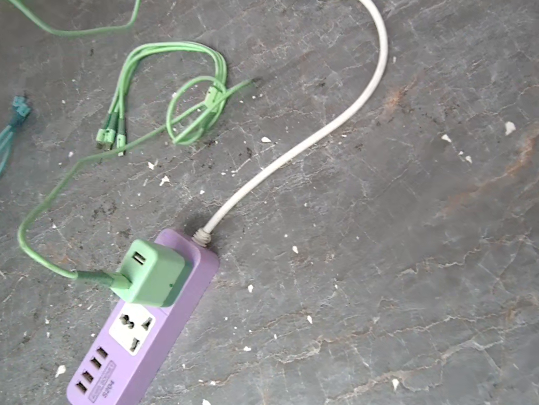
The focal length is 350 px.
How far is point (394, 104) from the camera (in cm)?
30.5
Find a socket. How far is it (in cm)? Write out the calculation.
Position in the image: (113, 376)
Opposite edges: (110, 313), (170, 350)
Size in the image = √((170 - 110)² + (350 - 313)²) = 70 px
True size ≈ 5.8 cm
Distance from the camera = focal length × true size / size in the image = 350 × 5.8 / 70 = 29.0 cm
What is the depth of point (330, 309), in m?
0.283
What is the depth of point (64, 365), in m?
0.338
